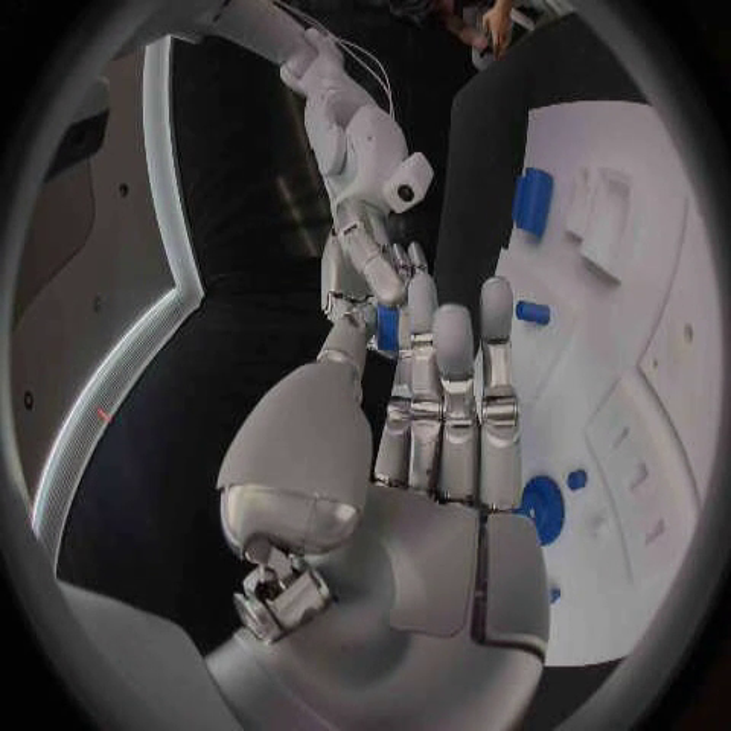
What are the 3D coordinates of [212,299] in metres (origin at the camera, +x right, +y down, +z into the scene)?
(-1.410, -0.504, 1.553)

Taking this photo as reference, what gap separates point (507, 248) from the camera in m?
0.258

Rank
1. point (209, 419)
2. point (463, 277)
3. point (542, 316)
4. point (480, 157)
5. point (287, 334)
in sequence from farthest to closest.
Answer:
point (287, 334), point (209, 419), point (463, 277), point (480, 157), point (542, 316)

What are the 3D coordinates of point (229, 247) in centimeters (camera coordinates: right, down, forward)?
(-103.6, -72.5, 126.3)

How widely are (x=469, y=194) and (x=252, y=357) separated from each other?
1168 millimetres

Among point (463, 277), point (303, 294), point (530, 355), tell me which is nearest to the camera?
point (530, 355)

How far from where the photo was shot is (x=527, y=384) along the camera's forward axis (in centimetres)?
20.9

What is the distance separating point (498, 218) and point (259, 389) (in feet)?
3.469

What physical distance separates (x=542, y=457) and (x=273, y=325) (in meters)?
1.356

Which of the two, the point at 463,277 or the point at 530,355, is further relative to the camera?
the point at 463,277

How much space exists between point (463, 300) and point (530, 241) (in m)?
0.262

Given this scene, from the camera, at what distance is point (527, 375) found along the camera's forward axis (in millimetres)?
208

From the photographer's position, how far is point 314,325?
121.3 cm

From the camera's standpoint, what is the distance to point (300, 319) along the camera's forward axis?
1257 mm

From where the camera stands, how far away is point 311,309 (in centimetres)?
130.4

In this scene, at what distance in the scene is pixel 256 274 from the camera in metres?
1.390

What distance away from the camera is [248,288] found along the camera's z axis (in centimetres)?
147.1

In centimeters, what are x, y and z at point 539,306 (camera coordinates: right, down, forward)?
(17.4, -5.0, 16.7)

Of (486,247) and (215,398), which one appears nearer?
(486,247)

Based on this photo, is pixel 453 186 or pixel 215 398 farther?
pixel 215 398

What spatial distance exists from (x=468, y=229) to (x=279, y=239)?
3.952 feet

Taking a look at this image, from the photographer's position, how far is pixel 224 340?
119.5cm

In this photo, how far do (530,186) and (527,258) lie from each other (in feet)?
0.254
